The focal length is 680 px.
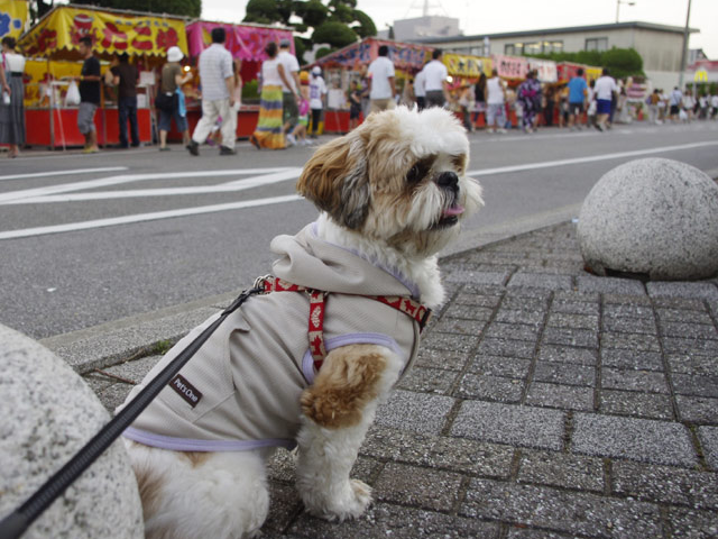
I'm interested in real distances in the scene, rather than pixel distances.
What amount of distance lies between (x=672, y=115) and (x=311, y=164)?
5343 cm

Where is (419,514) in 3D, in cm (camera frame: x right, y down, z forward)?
(20, 82, 225)

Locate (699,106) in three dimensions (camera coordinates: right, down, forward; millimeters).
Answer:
(28256, -13546, 55961)

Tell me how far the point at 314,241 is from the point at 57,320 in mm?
2535

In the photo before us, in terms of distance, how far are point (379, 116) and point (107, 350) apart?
200cm

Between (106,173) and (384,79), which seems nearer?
(106,173)

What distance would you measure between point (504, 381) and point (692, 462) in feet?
3.12

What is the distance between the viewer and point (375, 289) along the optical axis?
2.18 metres

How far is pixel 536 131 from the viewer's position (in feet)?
92.1

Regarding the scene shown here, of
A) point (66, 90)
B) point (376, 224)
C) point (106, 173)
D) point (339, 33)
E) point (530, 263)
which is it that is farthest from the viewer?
point (339, 33)

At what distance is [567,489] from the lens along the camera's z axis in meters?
2.40

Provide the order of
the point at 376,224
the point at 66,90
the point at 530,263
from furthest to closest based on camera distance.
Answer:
the point at 66,90
the point at 530,263
the point at 376,224

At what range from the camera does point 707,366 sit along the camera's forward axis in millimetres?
3453

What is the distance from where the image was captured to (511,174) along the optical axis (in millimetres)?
11641

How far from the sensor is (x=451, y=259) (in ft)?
18.5

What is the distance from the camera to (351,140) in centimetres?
226

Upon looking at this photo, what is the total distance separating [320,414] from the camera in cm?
203

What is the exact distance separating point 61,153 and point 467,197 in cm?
1493

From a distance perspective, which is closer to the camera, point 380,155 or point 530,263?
point 380,155

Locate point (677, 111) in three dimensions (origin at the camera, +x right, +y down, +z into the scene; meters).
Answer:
(22.51, -11.15, 47.72)

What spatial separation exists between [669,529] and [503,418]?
2.88ft

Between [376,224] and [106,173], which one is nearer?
[376,224]

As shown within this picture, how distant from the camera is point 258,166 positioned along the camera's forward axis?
487 inches
